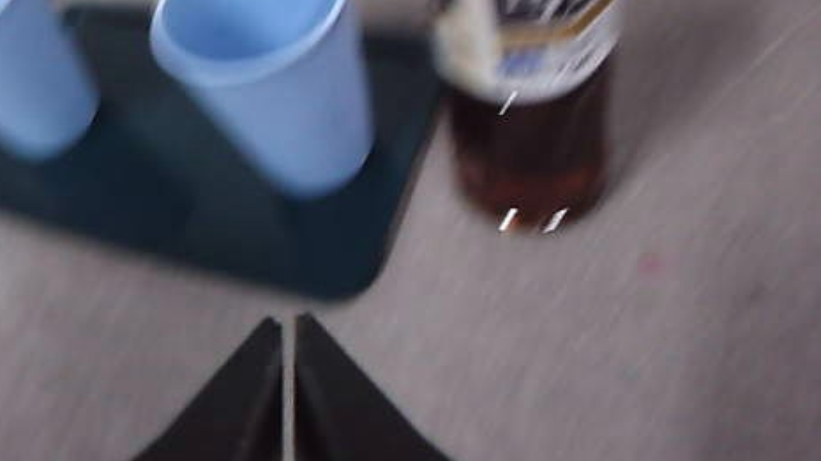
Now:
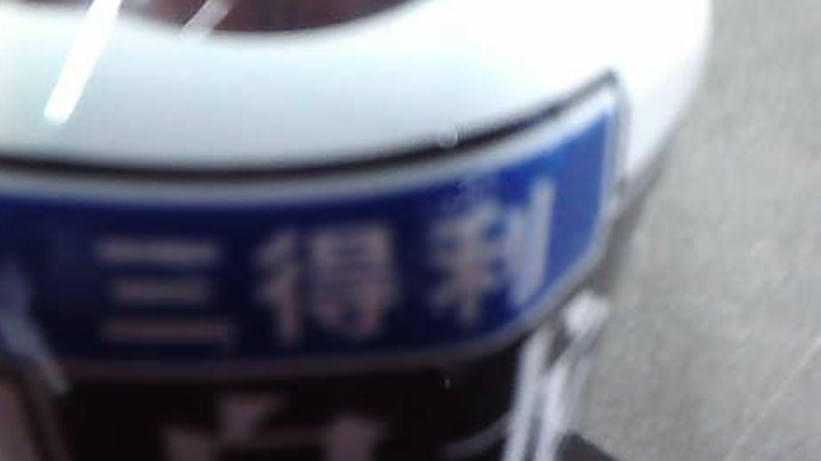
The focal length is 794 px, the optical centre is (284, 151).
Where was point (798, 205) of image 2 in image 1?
out of view
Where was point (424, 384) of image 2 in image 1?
on the gripper
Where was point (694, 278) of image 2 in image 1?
out of view
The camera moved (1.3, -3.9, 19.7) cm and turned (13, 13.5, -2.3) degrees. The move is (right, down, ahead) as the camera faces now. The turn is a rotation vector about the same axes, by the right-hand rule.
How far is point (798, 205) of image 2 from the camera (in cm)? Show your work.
Match in image 1: out of view, so can't triangulate
Depth ≈ 28.4 cm
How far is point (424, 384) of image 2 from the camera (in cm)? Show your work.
Match in image 1: it moves with the camera, so can't triangulate
Depth ≈ 10.4 cm
